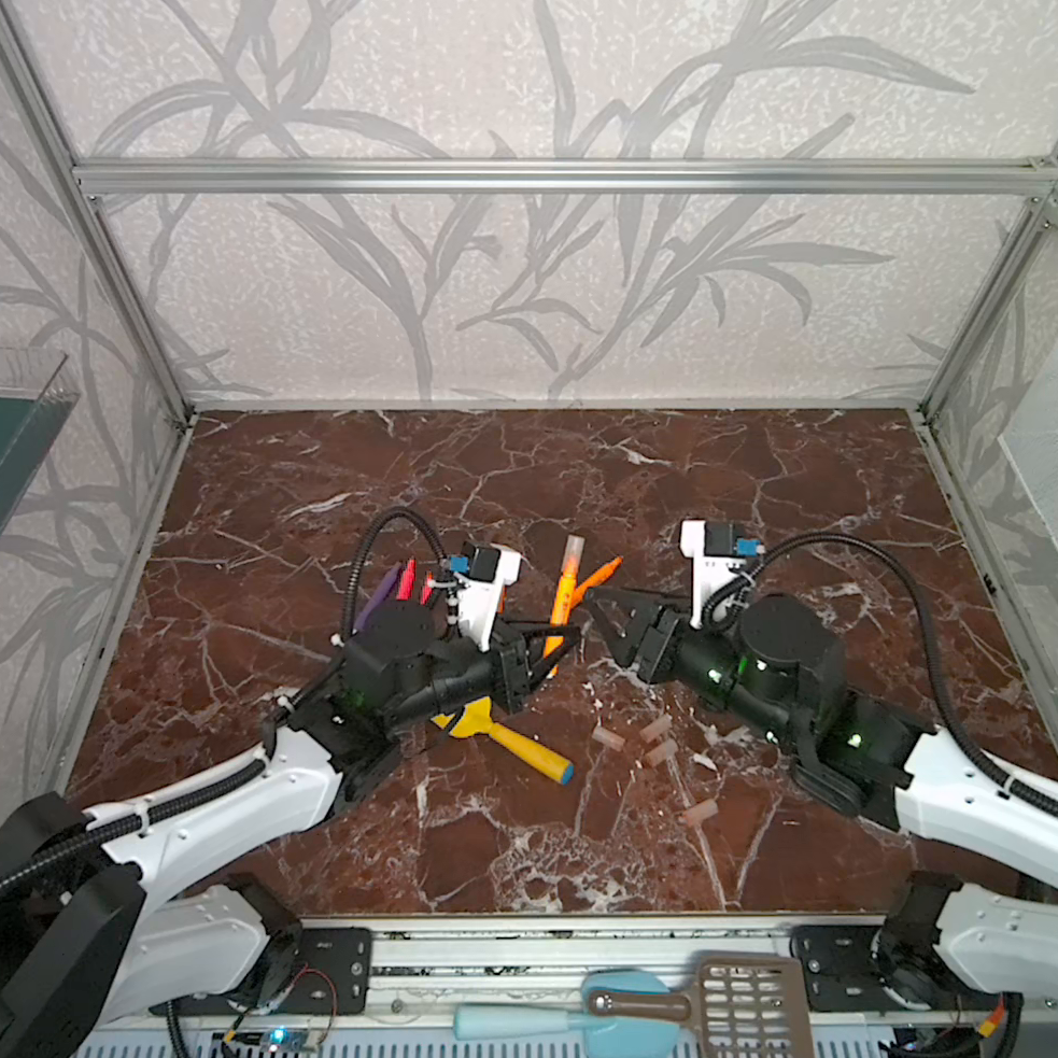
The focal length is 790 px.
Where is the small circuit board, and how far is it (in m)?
(276, 1047), 0.711 m
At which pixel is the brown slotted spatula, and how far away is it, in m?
(747, 1009), 0.740 m
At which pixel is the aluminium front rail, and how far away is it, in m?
(697, 999), 0.721 m
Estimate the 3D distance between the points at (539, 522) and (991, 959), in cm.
67.3
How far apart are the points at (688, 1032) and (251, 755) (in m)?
0.478
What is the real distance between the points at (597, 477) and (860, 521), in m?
0.370
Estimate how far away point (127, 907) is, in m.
0.422
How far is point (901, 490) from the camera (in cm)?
114.4
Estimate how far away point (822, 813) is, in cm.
85.4
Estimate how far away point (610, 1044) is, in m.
0.718
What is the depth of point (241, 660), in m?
0.965
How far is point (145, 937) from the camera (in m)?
0.522
